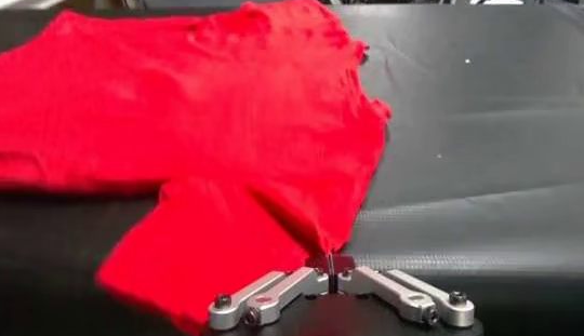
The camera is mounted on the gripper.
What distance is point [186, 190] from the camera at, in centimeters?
26.7 cm
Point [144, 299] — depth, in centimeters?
21.3 cm
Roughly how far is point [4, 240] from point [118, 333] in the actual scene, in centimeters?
11.3 cm
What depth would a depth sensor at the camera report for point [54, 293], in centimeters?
24.7 cm
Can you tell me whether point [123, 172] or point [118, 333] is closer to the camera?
point [118, 333]
